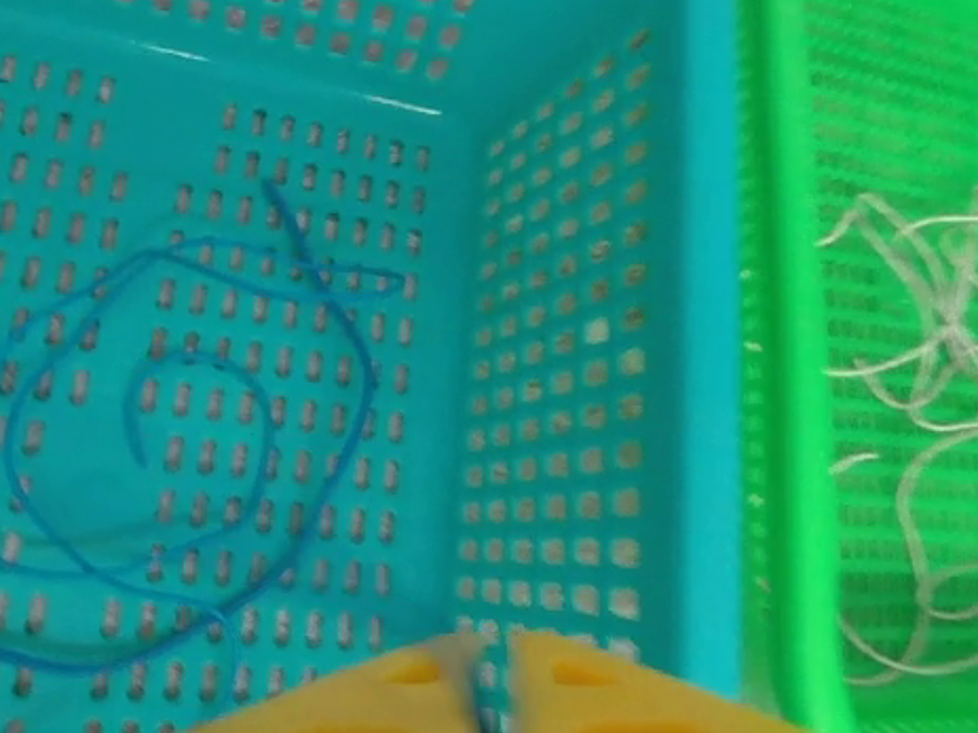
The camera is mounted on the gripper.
how far to strafe and how far to raise or lower to aim at the green basket at (x=945, y=11)
Measure in m. Count right and down as positive.
Answer:
[+0.202, -0.057]
From the wrist camera view, how far is the teal basket at (x=66, y=60) from the fingertips (m)?
Answer:
0.234
Along the tool's pointing axis, how far past the tip is the green basket at (x=945, y=11) (m)?
Answer:
0.335
